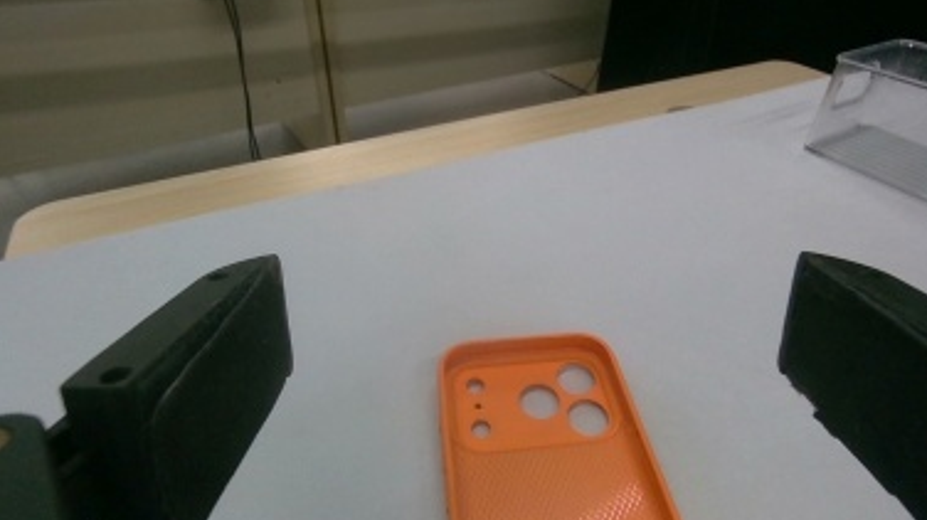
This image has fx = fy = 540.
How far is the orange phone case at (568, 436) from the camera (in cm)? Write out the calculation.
True size: about 7.9 cm
Edge pixels: (442, 436), (644, 436)
Size in the image = 644 - 442 = 202 px
Distance = focal length * true size / size in the image = 540 * 7.9 / 202 = 21.1 cm
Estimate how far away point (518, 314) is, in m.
0.267
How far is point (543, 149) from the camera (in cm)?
40.8
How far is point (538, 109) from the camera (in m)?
0.517
